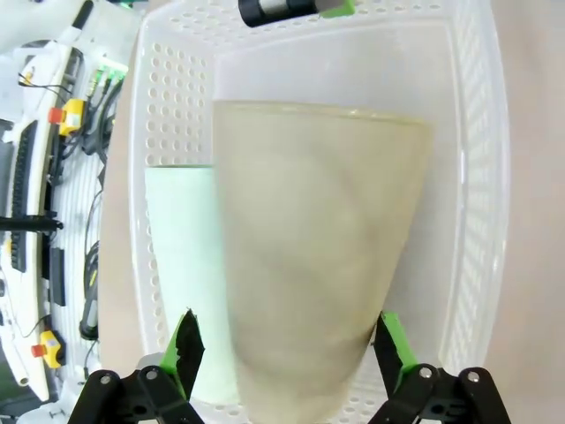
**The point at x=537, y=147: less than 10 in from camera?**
yes

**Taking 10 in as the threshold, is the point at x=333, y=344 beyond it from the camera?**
no

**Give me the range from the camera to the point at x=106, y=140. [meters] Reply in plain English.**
The point at x=106, y=140 lies at roughly 0.556 m from the camera.

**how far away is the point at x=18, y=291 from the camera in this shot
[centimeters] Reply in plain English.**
The camera sees the point at x=18, y=291 at a depth of 73.2 cm.

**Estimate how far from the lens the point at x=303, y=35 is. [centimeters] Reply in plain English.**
The distance from the camera to the point at x=303, y=35 is 24.1 cm.

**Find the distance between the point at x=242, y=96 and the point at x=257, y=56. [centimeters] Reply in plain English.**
The point at x=242, y=96 and the point at x=257, y=56 are 4.0 cm apart.

